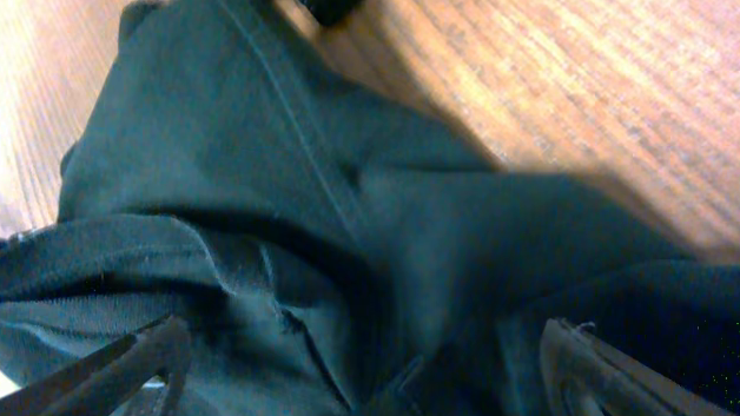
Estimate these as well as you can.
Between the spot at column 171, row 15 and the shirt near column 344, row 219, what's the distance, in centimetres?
About 9.1 centimetres, straight-line.

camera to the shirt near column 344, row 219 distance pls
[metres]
The depth is 0.129 metres.

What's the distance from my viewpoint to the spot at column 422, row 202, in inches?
Roughly 5.0 inches from the viewpoint.

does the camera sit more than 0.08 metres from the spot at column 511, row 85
Yes

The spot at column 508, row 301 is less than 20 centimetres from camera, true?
Yes

